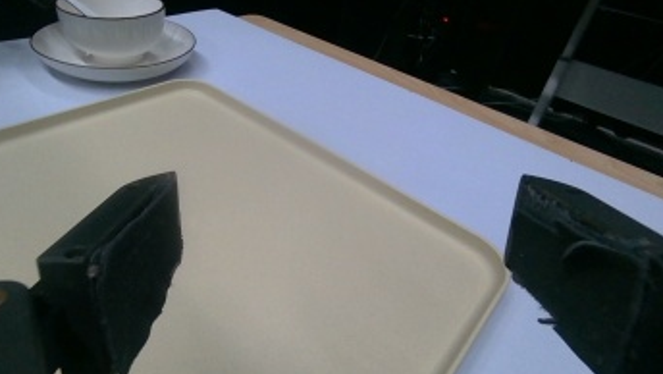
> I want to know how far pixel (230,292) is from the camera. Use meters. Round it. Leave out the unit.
0.26
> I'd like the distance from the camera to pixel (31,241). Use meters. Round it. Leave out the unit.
0.26
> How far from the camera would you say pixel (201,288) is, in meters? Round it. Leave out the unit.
0.26
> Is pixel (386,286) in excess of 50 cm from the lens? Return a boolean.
False
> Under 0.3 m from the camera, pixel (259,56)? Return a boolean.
False
